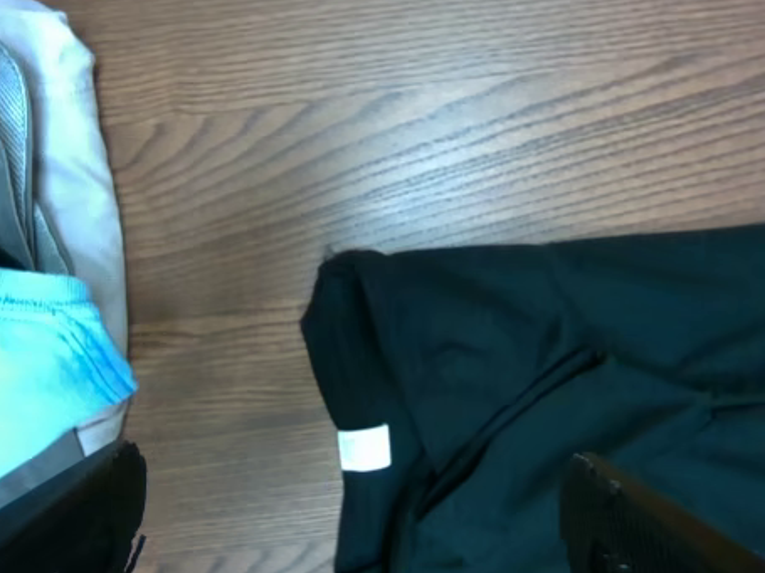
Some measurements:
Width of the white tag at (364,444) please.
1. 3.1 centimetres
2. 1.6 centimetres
1
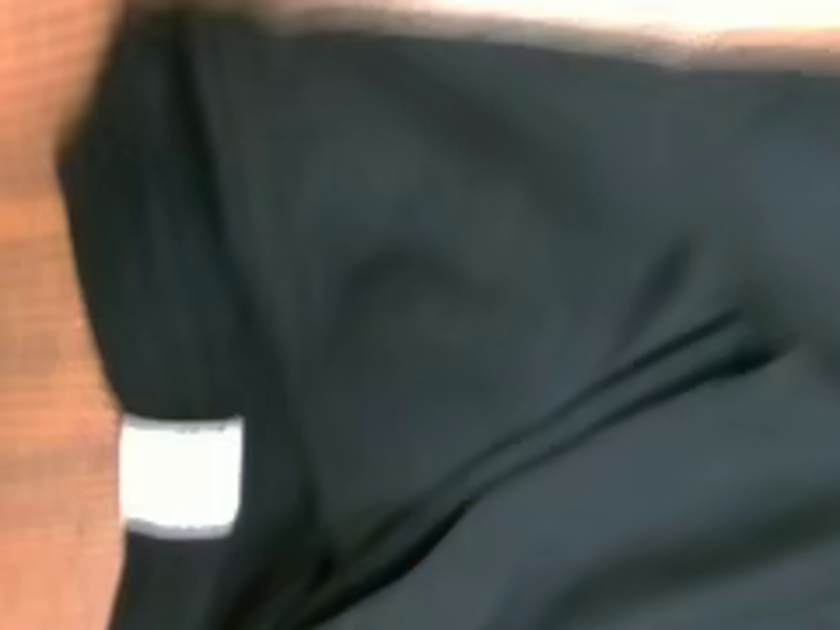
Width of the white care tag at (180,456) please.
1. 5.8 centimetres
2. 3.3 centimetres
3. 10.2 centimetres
2
